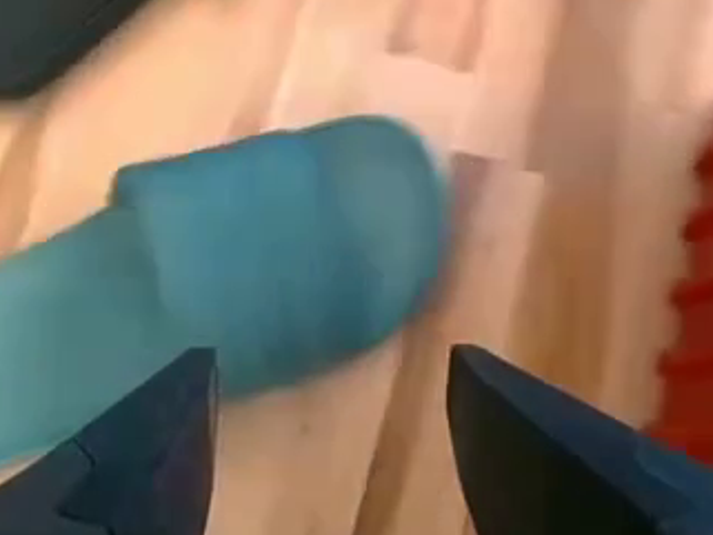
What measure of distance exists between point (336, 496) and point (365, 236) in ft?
0.370

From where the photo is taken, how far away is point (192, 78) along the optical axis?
341mm

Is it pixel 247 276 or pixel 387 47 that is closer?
pixel 247 276

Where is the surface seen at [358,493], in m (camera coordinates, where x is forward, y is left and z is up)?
(0.314, 0.000, -0.097)

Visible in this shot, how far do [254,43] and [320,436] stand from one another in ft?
0.629

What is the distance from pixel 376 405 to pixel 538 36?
0.645 feet

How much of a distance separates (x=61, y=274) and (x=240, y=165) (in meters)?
0.089

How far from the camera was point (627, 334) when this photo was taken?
1.104ft

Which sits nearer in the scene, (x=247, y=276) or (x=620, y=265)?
(x=247, y=276)

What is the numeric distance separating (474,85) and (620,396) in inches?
6.23

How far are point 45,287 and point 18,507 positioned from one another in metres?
0.250

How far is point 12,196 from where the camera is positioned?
1.038ft

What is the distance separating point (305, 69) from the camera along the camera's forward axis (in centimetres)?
35.3

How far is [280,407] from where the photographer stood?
315mm

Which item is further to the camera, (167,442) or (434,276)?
(434,276)

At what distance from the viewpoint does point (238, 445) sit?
30.9 cm

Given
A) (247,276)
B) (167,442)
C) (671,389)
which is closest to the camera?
(167,442)

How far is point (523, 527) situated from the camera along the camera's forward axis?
0.085 m

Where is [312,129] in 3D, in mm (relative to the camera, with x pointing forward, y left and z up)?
(304, 20, 58)

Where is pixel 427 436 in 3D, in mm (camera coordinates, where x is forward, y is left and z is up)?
(323, -30, -74)

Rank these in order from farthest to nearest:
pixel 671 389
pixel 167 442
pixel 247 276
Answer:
pixel 671 389 > pixel 247 276 > pixel 167 442

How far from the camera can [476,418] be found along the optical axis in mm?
96

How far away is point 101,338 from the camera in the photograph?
0.282 metres
